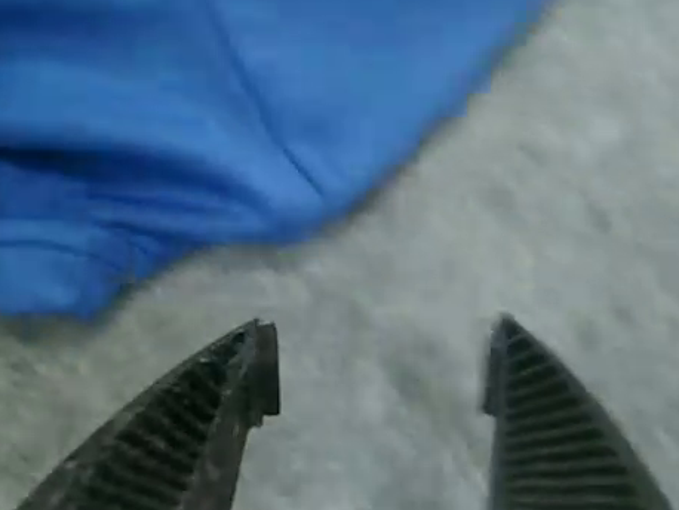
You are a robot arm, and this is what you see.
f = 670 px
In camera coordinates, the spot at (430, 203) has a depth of 19.3cm.
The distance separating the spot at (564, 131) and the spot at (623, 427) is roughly 8.9cm.
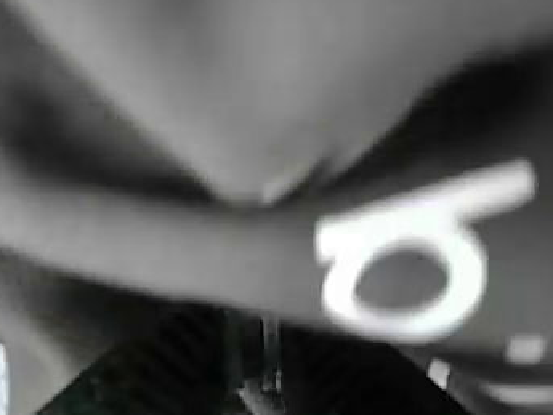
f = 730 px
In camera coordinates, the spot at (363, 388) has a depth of 10.0cm.
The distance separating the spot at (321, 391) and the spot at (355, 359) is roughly 0.9cm.
